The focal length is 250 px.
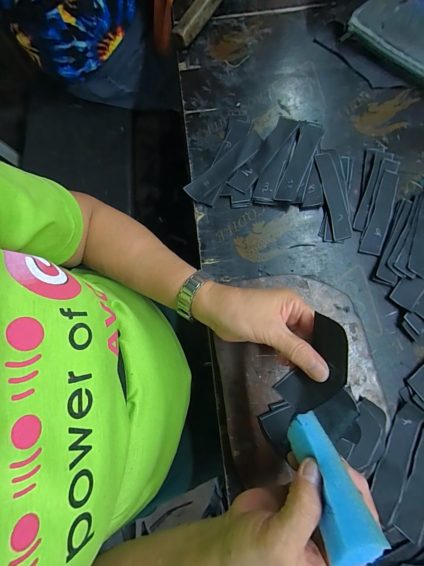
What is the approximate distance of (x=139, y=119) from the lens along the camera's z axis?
1.12 meters

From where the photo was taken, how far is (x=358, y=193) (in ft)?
1.12

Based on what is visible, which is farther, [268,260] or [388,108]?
[388,108]

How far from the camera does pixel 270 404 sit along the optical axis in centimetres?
27.4

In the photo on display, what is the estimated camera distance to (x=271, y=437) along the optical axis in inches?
10.32

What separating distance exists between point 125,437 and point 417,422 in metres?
0.32

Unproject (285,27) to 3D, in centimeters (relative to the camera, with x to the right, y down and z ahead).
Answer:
(11.8, -41.0, 39.8)

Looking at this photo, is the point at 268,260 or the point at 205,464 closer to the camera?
the point at 268,260

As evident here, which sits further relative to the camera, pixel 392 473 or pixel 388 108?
pixel 388 108

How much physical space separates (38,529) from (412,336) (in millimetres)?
388

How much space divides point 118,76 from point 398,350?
776 millimetres

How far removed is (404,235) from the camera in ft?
1.04

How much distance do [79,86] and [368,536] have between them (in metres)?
0.90

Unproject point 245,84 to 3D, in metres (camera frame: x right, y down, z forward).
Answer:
(0.051, -0.308, 0.384)

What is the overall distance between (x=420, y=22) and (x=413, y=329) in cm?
43.9

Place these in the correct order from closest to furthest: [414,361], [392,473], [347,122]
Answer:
1. [392,473]
2. [414,361]
3. [347,122]

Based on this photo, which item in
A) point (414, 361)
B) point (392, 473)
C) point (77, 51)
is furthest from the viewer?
point (77, 51)

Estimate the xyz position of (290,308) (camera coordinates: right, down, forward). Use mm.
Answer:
(74, 24, 232)

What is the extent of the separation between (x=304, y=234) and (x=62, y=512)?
1.153ft

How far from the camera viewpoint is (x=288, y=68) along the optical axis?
0.38 m

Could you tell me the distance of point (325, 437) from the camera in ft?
0.62

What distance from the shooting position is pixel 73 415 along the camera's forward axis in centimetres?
17.8

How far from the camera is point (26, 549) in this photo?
0.456 feet
